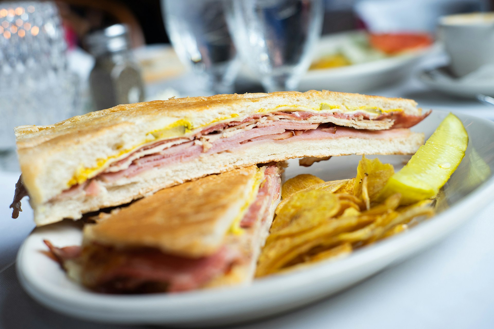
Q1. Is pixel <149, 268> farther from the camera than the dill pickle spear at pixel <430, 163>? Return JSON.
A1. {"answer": false}

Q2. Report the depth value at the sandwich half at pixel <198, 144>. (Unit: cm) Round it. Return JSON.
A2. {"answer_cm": 27}

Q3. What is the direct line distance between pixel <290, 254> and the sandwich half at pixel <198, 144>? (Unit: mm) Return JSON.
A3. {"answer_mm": 89}

